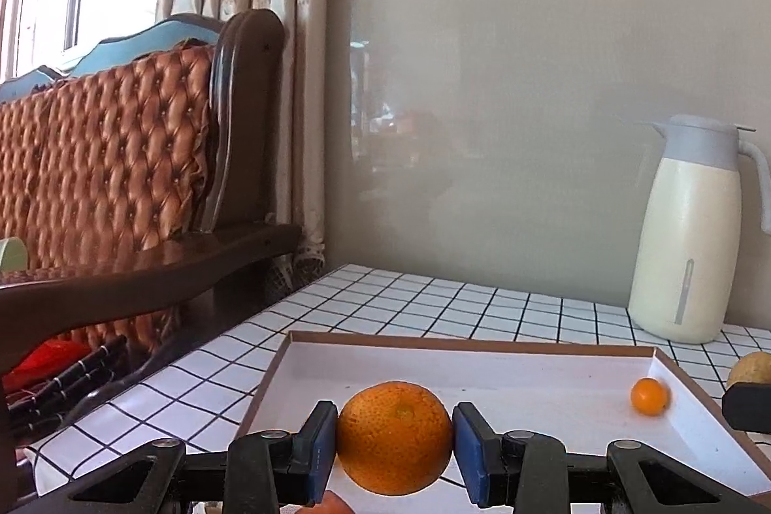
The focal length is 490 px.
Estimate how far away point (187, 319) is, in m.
0.63
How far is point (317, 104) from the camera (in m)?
0.72
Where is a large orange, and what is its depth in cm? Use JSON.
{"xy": [395, 437], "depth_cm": 13.5}
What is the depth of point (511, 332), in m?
0.55
